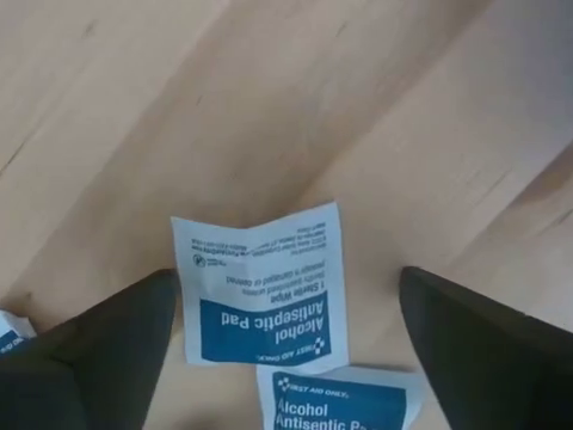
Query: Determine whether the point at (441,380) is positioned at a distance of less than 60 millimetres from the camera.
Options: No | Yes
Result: No
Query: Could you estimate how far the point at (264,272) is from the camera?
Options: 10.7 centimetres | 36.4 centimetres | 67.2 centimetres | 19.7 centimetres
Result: 10.7 centimetres
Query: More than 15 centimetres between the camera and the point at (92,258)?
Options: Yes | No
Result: No
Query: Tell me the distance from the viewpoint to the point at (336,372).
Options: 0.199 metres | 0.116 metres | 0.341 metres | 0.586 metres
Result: 0.116 metres
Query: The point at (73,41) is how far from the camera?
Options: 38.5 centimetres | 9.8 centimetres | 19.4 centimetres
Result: 9.8 centimetres
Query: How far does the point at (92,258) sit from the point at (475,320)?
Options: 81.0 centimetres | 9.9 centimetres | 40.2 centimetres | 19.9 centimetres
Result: 9.9 centimetres
